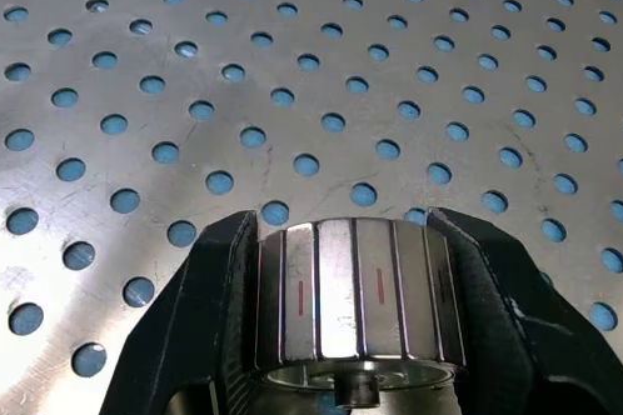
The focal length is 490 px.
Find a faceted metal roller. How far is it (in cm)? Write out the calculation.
Pixel: (357, 309)
Edge pixels: (256, 315), (457, 310)
Apparent span = √((457 − 256)² + (315 − 310)²) = 201 px
Real span ≈ 3.2 cm
Distance from the camera = focal length × real span ÷ apparent span = 490 × 3.2 ÷ 201 = 7.8 cm
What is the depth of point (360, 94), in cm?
14.4
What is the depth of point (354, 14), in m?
0.160
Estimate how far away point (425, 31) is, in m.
0.160
